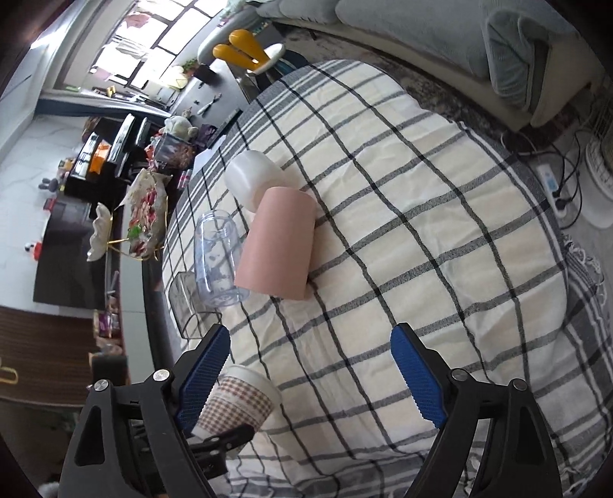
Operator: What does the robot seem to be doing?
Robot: It seems to be handling cups on a cloth-covered table.
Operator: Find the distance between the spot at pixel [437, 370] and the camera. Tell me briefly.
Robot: The spot at pixel [437, 370] sits about 7.2 cm away.
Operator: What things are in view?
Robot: There are several cups, a checked tablecloth, a sofa, a window, a power strip with cables and a black gripper.
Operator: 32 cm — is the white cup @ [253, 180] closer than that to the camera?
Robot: Yes.
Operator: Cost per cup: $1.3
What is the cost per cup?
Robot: $1.3 per cup
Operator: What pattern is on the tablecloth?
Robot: Checked
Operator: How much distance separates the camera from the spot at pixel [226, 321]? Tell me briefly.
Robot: About 32.6 cm from the camera.
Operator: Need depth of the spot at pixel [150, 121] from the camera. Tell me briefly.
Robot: About 209.6 cm.
